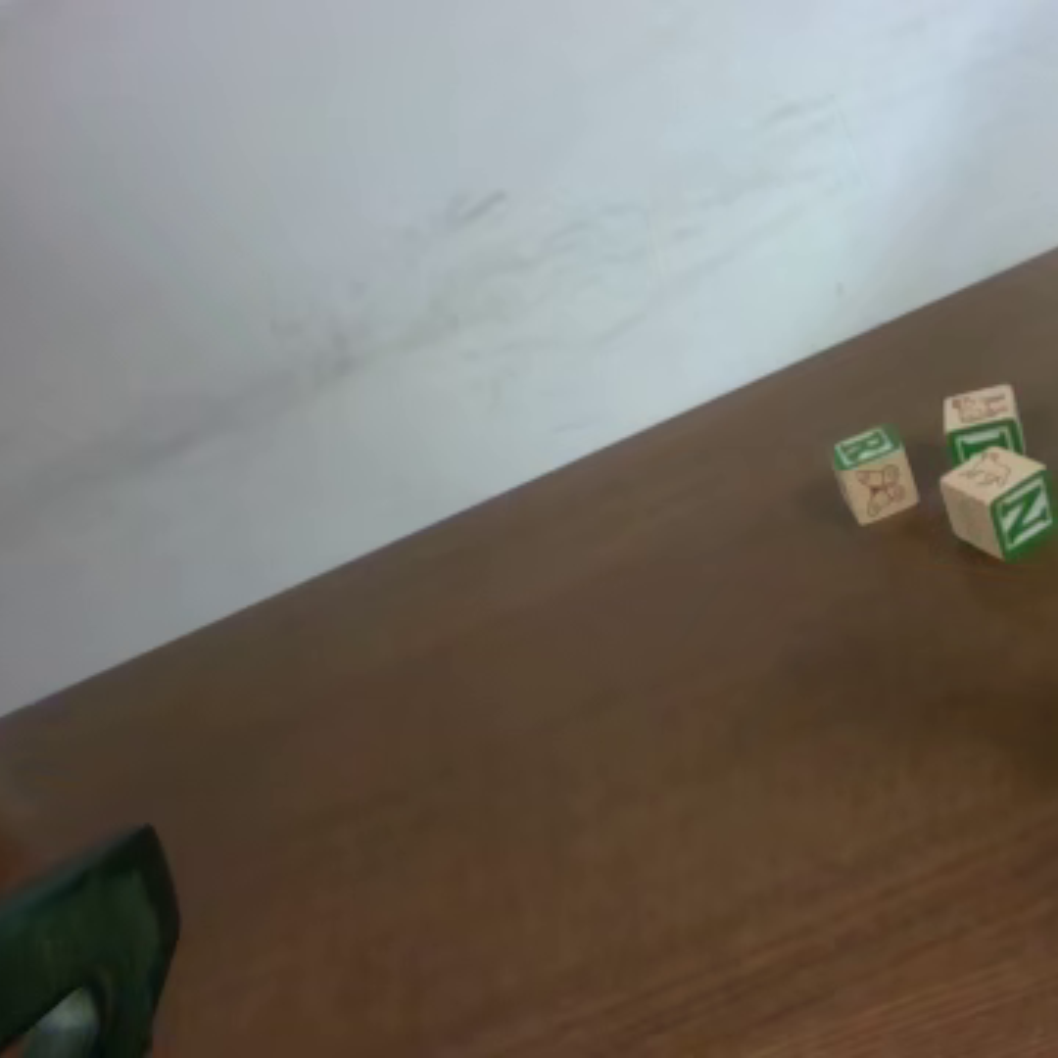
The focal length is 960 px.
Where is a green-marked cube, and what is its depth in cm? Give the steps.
Position in the image: (977, 412)
Edges: (947, 432), (1016, 417)
Apparent span = √((1016 - 947)² + (432 - 417)²) = 71 px
Actual span ≈ 2.9 cm
Depth = focal length × actual span / apparent span = 960 × 2.9 / 71 = 39.2 cm
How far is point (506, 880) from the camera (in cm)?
35.0
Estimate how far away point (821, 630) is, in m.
0.394
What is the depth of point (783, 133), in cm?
55.4
